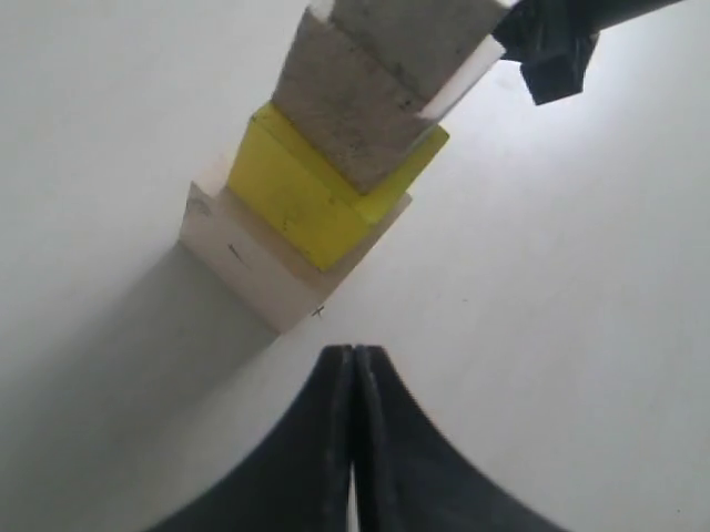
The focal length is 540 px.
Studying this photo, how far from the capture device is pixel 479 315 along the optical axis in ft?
1.208

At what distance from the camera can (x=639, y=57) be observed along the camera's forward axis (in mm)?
539

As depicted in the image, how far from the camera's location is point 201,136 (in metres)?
0.338

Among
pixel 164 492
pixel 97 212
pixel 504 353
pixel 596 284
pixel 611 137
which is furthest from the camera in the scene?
pixel 611 137

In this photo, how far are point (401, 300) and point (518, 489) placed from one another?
13.3cm

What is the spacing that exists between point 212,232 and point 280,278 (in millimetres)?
43

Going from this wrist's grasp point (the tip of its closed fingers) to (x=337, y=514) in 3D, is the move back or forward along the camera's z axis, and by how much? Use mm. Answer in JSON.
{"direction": "back", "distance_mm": 58}

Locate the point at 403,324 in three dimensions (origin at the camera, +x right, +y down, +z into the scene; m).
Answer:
(0.032, 0.052, 0.345)

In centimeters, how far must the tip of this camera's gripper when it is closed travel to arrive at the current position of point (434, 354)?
23.5

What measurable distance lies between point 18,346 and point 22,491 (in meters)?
0.066

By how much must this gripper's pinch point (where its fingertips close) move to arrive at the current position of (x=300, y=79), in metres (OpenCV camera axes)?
(-0.019, -0.084, 0.056)

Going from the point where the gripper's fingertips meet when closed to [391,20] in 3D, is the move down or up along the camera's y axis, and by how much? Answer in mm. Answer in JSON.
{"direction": "up", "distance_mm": 90}

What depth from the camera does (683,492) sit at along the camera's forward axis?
0.380 meters

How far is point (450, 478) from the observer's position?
70mm

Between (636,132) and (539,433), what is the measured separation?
0.296 m

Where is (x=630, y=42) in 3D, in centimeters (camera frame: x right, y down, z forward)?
(27.3, -19.6, 54.2)

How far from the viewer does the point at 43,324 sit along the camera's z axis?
27.2 cm

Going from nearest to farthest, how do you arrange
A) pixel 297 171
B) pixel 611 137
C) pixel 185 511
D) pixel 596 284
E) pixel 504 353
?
pixel 185 511, pixel 297 171, pixel 504 353, pixel 596 284, pixel 611 137

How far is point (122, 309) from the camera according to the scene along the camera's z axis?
28.8 centimetres

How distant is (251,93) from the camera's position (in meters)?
0.362

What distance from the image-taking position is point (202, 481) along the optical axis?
27.4 cm

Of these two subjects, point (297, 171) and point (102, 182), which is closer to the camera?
point (297, 171)

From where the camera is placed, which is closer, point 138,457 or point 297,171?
point 297,171

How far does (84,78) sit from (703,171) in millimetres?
520

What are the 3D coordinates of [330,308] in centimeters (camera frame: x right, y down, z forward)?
(-1.4, 4.1, 33.0)

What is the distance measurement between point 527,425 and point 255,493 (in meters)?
0.325
